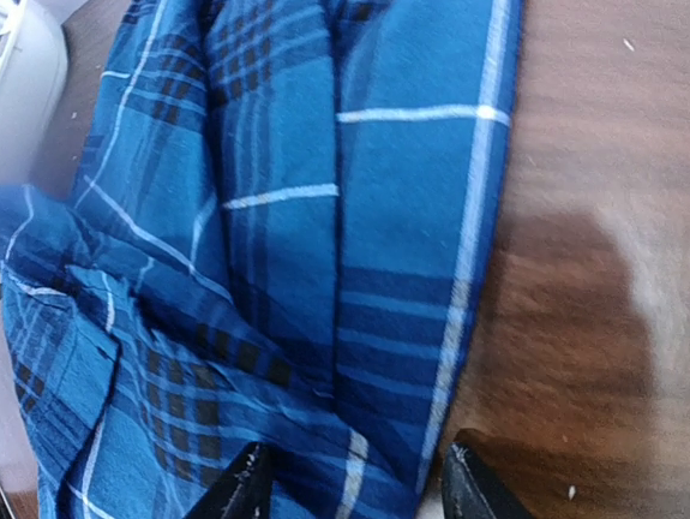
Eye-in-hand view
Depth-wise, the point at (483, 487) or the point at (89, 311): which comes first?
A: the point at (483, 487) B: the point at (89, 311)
A

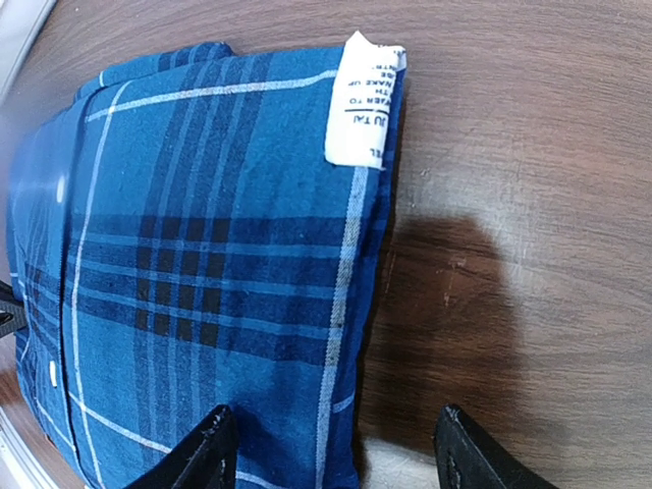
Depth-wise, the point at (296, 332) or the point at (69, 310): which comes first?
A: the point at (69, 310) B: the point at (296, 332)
B

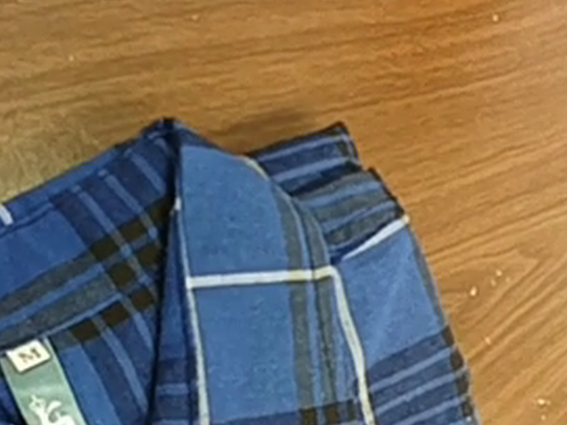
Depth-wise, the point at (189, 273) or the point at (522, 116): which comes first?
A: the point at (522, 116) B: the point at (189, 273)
B

